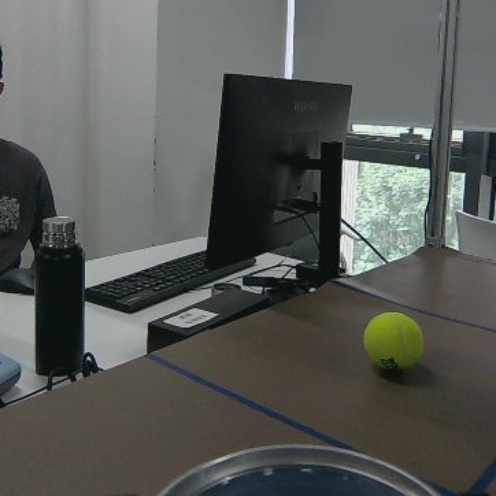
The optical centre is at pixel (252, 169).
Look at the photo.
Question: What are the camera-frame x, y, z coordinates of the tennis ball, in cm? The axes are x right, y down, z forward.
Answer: (16.4, 19.1, 73.5)

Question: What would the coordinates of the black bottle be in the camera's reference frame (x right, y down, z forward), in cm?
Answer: (-27.7, 12.2, 90.9)

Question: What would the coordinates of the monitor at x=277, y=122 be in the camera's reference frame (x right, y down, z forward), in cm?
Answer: (4.5, -8.4, 112.9)

